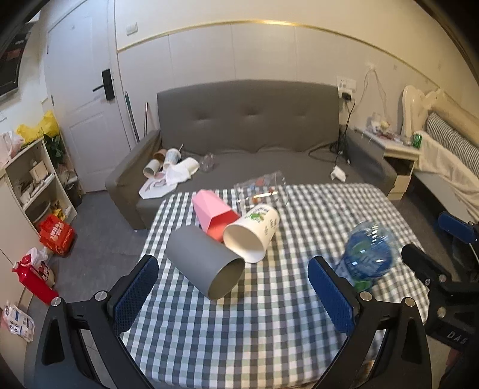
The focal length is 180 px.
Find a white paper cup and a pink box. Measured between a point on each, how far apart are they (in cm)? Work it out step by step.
White paper cup: at (248, 237), depth ≈ 26.4 cm
Pink box: at (215, 215), depth ≈ 28.6 cm
Gap across the image ≈ 5.9 cm
Depth gap = 28.6 − 26.4 = 2.2 cm
Straight-line distance = √(gap across the image² + depth gap²) = √(5.9² + 2.2²) = 6.3 cm
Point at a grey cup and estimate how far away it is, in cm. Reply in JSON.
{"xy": [208, 265], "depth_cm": 20.8}
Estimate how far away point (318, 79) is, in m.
0.92
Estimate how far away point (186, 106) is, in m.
0.99
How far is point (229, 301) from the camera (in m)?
0.23
